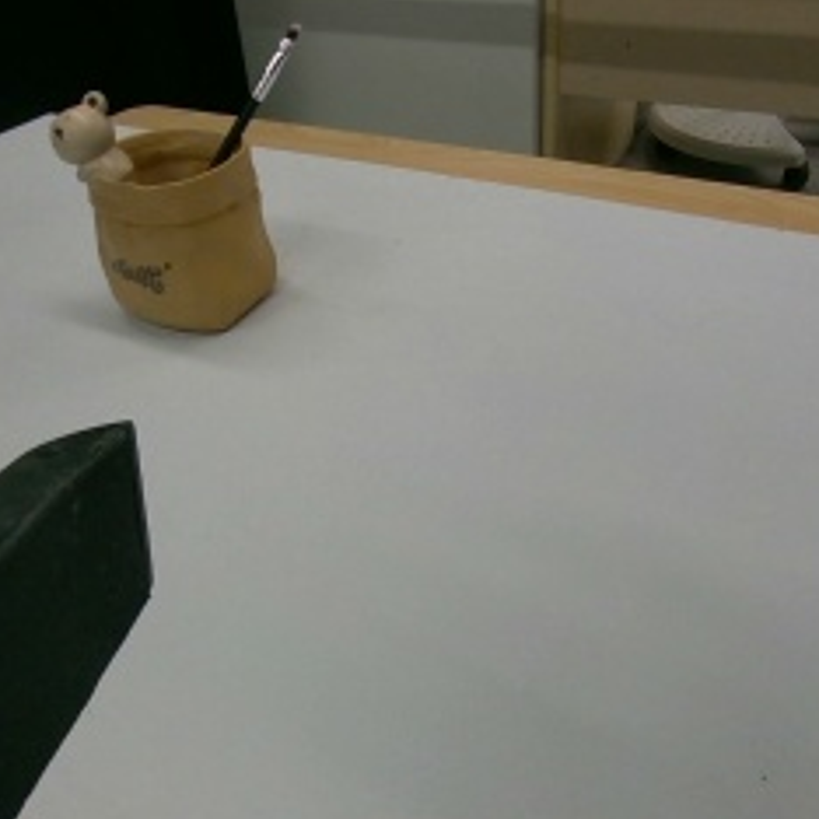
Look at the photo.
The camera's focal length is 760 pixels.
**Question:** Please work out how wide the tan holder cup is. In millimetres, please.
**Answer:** About 79 millimeters.

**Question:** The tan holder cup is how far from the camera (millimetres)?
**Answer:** About 342 millimeters.

